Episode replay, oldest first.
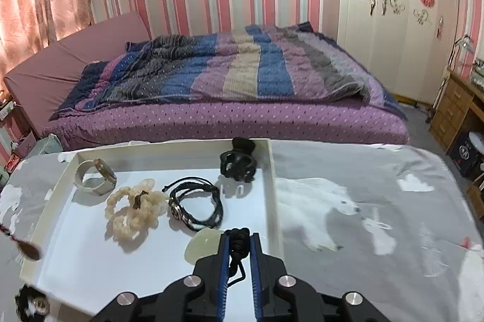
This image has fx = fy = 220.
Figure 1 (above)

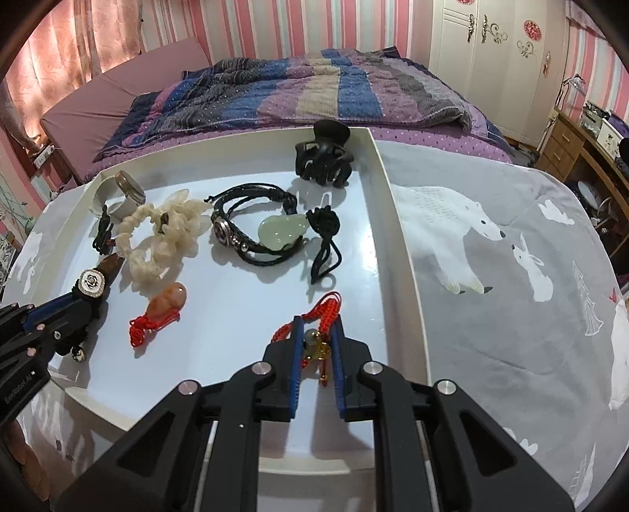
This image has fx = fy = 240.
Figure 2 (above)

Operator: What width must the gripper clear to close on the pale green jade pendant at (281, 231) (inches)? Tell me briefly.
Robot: About 1.2 in.
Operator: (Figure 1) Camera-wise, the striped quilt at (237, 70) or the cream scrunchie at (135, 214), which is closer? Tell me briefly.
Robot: Should be the cream scrunchie.
